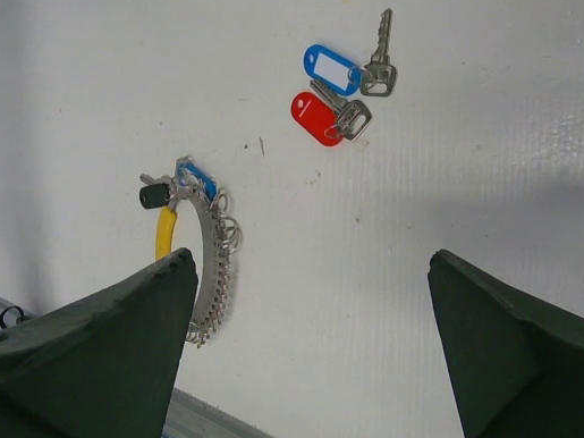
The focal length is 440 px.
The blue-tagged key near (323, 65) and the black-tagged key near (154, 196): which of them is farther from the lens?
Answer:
the black-tagged key
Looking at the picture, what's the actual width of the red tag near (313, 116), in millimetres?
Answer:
21 mm
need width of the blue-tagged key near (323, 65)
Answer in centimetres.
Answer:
2.0 cm
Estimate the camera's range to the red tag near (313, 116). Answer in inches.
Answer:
12.0 in
